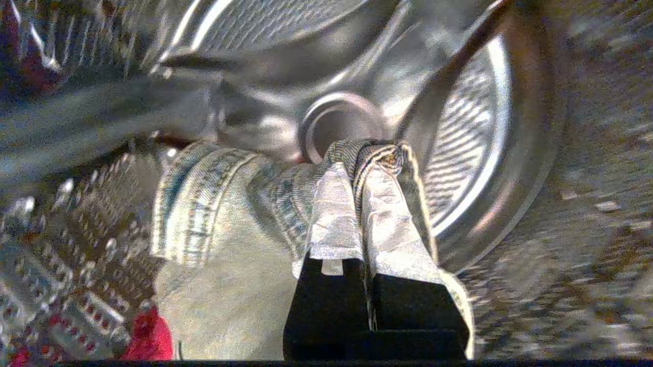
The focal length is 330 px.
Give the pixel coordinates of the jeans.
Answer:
(224,244)

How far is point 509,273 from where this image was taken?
1.270 feet
